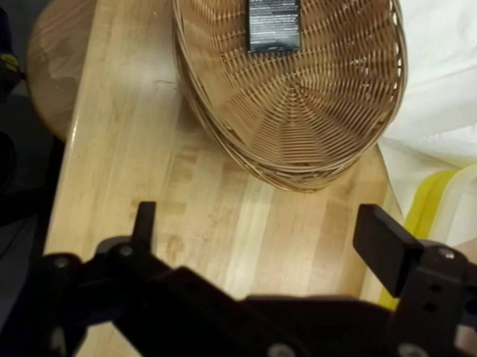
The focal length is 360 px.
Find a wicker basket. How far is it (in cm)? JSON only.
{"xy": [310, 109], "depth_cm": 33.2}
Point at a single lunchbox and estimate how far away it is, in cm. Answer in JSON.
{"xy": [432, 208], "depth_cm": 31.1}
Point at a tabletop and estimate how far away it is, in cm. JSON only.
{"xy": [131, 124], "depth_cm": 35.3}
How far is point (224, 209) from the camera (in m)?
0.356
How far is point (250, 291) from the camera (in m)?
0.357
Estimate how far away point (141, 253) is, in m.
0.115
